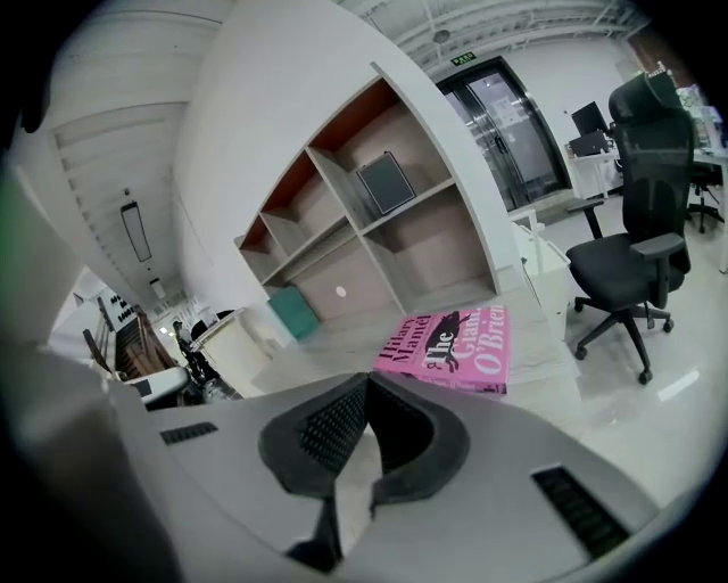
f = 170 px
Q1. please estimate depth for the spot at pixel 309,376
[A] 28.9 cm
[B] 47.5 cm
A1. [B]

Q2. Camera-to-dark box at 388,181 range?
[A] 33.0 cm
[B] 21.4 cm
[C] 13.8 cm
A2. [A]

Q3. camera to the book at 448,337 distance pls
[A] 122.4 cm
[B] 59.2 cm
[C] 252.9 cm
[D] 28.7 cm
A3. [D]

